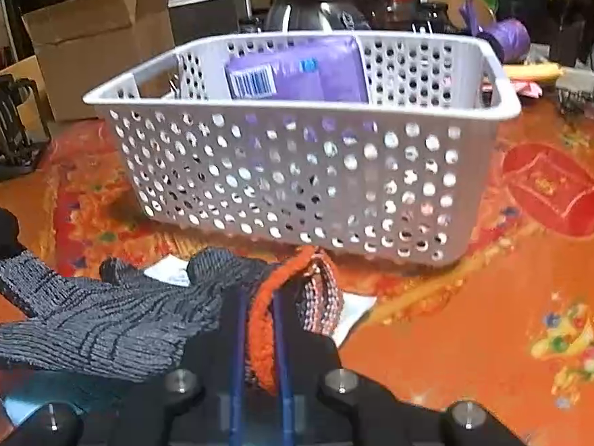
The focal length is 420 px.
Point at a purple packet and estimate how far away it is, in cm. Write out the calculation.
Location: (322, 68)
Endpoints: (225, 68), (362, 68)
Size in pixels = 362 - 225 = 137 px
Physical size ~ 11.8 cm
Distance = focal length * physical size / size in pixels = 420 * 11.8 / 137 = 36.2 cm
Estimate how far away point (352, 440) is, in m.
0.066
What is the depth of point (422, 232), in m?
0.246
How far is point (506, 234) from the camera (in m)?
0.286
